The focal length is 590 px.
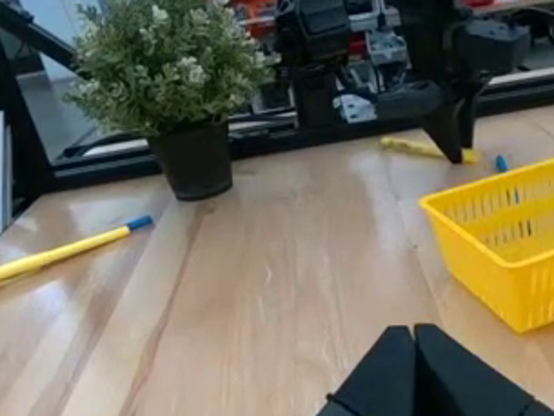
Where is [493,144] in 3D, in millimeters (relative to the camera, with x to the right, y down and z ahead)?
(236, -70, 619)

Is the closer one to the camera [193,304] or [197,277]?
[193,304]

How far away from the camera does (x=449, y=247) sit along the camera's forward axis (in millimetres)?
376

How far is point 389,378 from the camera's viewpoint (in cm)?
7.8

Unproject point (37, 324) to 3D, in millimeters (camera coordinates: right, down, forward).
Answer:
(-180, 89, 464)

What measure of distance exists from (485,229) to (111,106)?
36.1 centimetres

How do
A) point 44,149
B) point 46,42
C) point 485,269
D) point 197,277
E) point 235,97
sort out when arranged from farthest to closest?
point 44,149
point 46,42
point 235,97
point 197,277
point 485,269

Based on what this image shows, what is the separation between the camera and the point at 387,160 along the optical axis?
0.636 m

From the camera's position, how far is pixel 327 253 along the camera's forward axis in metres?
0.471

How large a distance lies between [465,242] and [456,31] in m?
0.262

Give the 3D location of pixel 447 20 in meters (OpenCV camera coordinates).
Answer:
(0.153, -0.167, 0.519)

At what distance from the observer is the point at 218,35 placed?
56.1 centimetres

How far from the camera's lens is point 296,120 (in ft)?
2.469

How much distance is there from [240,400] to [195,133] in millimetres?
326

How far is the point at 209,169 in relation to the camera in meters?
0.624

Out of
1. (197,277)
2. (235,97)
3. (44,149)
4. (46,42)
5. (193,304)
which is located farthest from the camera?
(44,149)

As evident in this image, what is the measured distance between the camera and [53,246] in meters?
0.606

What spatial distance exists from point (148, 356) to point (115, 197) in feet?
1.148

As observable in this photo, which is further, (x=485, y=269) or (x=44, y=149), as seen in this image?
(x=44, y=149)

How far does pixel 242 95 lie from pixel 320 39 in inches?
5.95

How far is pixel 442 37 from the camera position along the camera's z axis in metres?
0.522

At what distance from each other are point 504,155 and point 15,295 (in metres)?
0.476

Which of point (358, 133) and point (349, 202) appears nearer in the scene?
point (349, 202)
